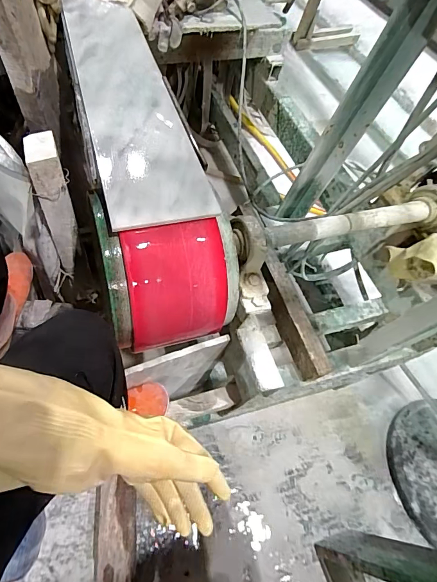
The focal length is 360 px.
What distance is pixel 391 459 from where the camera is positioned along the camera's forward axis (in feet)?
3.89

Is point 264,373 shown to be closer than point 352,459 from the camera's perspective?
Yes

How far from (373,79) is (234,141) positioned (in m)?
0.86

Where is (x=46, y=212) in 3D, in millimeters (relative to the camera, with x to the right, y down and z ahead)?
(-299, -138, 567)

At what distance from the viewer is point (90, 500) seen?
0.98m

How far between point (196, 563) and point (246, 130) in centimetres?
152.0

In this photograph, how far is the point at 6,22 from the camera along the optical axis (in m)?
0.56

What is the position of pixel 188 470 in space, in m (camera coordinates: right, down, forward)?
(-0.035, 0.158, 0.367)

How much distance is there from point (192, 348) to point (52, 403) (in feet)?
1.46

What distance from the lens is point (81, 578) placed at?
35.60 inches

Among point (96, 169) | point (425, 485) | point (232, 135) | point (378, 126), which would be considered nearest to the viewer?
point (96, 169)

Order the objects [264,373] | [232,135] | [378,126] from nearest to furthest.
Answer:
[264,373]
[232,135]
[378,126]

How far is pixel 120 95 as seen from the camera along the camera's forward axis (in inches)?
21.79

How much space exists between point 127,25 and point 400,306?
862 mm

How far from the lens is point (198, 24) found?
2.674 ft

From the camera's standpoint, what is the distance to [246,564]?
1022 millimetres

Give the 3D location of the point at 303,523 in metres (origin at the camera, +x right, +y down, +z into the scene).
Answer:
(0.189, 0.561, 1.085)

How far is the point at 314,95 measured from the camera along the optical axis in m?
1.90

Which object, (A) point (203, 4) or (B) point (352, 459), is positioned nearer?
(A) point (203, 4)

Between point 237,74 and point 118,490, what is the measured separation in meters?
1.42

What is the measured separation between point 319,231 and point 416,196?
25.3 cm

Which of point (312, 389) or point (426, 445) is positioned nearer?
point (312, 389)

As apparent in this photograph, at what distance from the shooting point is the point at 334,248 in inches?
41.54
